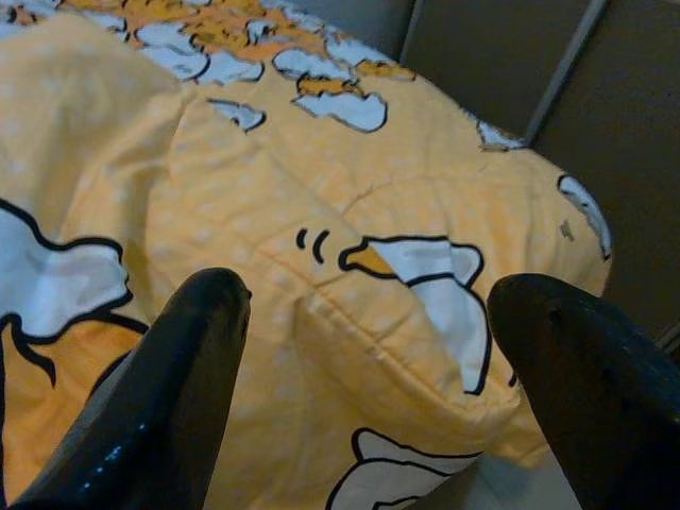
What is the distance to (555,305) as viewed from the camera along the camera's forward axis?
79 millimetres

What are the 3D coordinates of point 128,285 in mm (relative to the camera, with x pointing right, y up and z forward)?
(-120, -18, 246)

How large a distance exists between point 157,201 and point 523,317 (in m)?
0.271

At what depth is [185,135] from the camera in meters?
0.345

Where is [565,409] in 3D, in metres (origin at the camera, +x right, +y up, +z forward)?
(0.042, -0.028, 0.077)

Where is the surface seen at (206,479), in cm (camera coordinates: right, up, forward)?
(-2.3, -4.0, 7.6)

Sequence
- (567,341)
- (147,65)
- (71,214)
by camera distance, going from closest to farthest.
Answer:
1. (567,341)
2. (71,214)
3. (147,65)

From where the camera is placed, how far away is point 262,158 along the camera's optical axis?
36.0 cm

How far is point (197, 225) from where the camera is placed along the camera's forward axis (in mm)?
298

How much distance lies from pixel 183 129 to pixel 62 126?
87mm

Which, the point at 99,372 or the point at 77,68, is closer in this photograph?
the point at 99,372

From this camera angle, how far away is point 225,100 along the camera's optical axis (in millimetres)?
501

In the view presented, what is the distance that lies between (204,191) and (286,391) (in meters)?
0.156

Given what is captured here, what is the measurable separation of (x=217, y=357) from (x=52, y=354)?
209mm

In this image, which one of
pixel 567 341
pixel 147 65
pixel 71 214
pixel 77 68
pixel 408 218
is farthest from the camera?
pixel 408 218

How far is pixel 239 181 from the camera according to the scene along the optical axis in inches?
13.13

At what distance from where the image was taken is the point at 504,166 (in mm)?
526

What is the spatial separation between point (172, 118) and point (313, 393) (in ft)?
0.801

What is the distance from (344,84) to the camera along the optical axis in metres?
0.625

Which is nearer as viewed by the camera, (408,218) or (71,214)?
(71,214)

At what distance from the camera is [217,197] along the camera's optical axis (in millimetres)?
317

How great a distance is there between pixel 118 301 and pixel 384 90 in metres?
0.519
